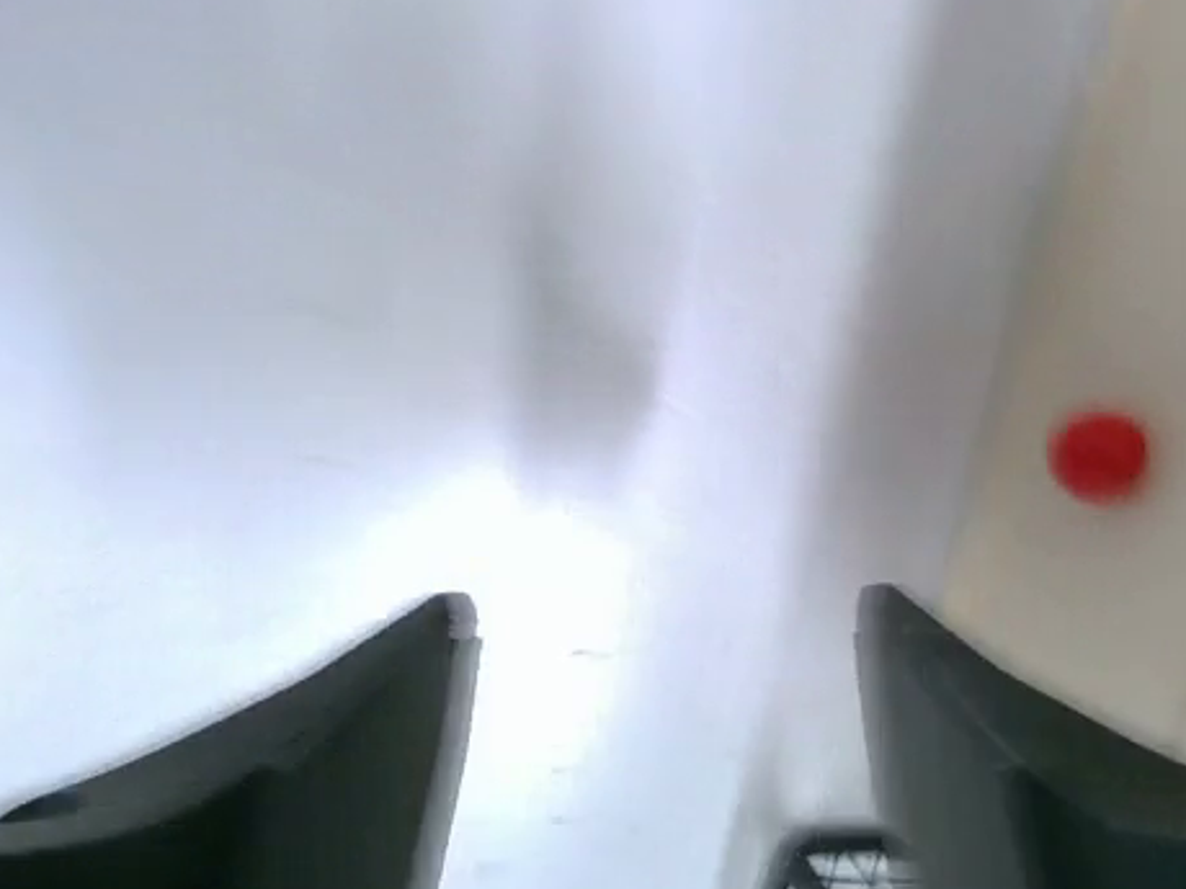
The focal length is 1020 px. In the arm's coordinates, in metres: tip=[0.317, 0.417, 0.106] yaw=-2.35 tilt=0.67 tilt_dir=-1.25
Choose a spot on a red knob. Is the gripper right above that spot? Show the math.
Red knob: at (1099, 449)
Going straight down, the gripper lands at: (554, 473)
Offset right in the picture ≈ 0.111 m
Offset up in the picture ≈ 0.003 m
Picture right, in the arm's axes = (cos(yaw), sin(yaw)) = (cos(-2.35), sin(-2.35)) = (-0.703, -0.711)
Picture up, in the arm's axes = (-sin(yaw), cos(yaw)) = (0.711, -0.703)
Move = offset right × picture right + offset up × picture up = 0.111 × (-0.703, -0.711) + 0.003 × (0.711, -0.703) = (-0.076, -0.081) m
Target = tip + move = (0.317, 0.417) + (-0.076, -0.081) = (0.241, 0.336) m
Distance to move = √((-0.076)² + (-0.081)²) = 0.111 m
Lined up (within 0.02 m)? 0.111 ≥ 0.02, so no
